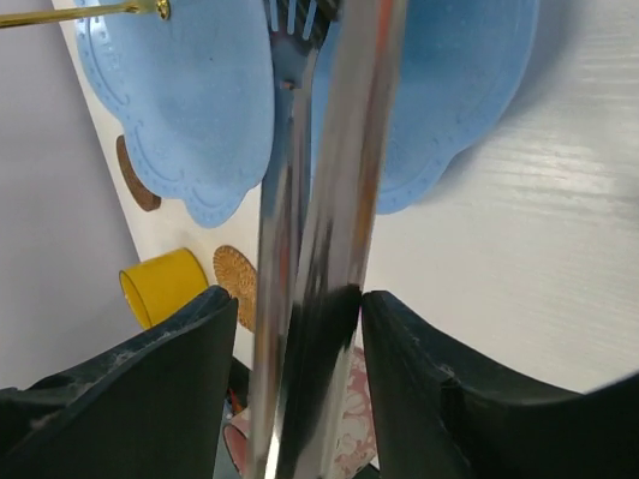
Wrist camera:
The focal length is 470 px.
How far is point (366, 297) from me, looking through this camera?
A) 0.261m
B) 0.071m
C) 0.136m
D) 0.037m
C)
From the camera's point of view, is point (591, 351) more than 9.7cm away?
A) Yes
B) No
A)
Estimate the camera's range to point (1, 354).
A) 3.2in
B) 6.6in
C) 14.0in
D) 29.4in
D)
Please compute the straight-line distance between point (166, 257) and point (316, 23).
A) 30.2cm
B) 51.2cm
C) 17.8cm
B)
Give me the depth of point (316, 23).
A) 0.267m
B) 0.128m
B)
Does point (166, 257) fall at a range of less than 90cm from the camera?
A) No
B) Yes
B)
